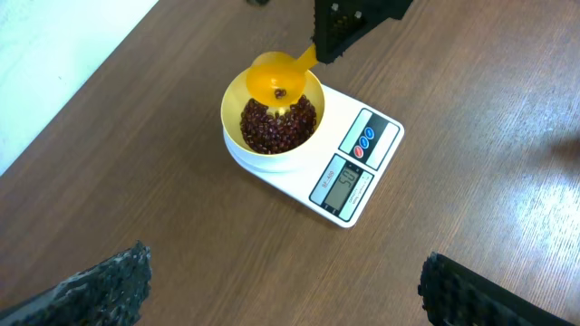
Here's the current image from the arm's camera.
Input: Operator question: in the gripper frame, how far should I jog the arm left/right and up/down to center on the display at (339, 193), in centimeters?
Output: Go 5.9 cm to the right and 11.6 cm down.
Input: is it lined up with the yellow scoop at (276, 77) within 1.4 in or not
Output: yes
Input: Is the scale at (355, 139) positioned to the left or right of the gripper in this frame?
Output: It's right for the scale at (355, 139).
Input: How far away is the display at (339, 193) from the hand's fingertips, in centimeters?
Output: 26.7 cm, roughly.
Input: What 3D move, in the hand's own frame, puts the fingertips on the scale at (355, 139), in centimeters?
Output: In the end effector's own frame, reaching the scale at (355, 139) takes a move of 8.2 cm to the right, 6.5 cm down and 27.7 cm forward.
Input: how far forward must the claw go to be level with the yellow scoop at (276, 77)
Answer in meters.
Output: That'd be 0.255 m.
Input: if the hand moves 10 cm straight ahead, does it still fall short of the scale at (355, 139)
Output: yes
